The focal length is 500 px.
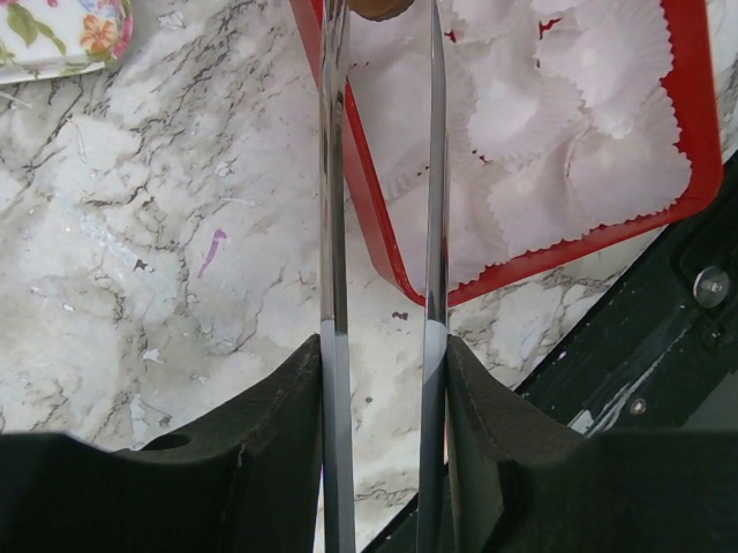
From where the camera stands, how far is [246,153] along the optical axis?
254 millimetres

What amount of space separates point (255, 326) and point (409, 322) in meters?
0.086

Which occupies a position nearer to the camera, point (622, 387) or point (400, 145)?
point (400, 145)

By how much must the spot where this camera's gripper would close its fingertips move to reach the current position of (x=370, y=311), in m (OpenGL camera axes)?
(-0.004, 0.001, -0.134)

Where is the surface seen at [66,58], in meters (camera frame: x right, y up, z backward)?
(-0.131, 0.095, -0.228)

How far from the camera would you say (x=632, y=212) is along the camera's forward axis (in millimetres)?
278

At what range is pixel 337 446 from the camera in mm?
124

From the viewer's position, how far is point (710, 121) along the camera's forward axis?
0.245 meters

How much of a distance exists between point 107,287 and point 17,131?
0.253ft

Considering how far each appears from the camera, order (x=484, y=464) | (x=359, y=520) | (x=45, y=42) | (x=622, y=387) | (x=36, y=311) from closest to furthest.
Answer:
(x=484, y=464)
(x=45, y=42)
(x=36, y=311)
(x=359, y=520)
(x=622, y=387)

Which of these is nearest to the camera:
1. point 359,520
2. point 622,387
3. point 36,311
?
point 36,311

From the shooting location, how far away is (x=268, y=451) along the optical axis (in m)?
0.077

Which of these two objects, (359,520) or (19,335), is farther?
(359,520)

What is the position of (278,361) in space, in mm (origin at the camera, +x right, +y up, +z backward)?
(-49, -46, -278)

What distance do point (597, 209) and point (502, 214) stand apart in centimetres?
6.0

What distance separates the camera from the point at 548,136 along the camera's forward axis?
26.1cm

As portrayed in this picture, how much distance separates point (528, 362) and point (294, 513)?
0.807 ft

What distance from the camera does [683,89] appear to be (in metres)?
0.253

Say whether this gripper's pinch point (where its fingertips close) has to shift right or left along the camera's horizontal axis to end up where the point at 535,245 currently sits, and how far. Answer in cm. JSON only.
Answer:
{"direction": "right", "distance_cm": 8.7}

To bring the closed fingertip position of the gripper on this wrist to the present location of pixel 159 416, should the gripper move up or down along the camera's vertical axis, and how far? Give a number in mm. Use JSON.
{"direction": "down", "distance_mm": 53}

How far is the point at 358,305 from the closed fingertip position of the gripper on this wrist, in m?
0.133

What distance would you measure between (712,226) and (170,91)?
0.334 meters

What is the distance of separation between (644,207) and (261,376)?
238 mm

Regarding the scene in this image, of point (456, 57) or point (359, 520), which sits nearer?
point (456, 57)

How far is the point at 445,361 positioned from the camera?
0.406 ft

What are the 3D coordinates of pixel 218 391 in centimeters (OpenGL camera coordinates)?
(-8.0, -6.2, -27.4)

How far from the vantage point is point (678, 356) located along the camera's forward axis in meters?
0.333
